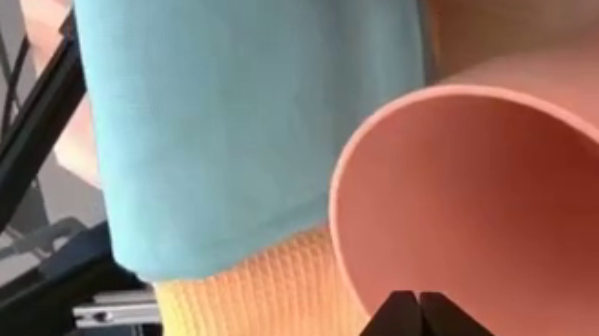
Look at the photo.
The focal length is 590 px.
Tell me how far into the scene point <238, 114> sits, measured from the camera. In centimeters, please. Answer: about 14.9 centimeters
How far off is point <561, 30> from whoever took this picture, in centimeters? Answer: about 21.5 centimeters
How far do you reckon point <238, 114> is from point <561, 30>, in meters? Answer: about 0.136 meters
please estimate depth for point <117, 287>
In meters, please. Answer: about 0.477 meters
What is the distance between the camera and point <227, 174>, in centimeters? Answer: about 15.5 centimeters
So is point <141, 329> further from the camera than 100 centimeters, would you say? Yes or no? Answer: no
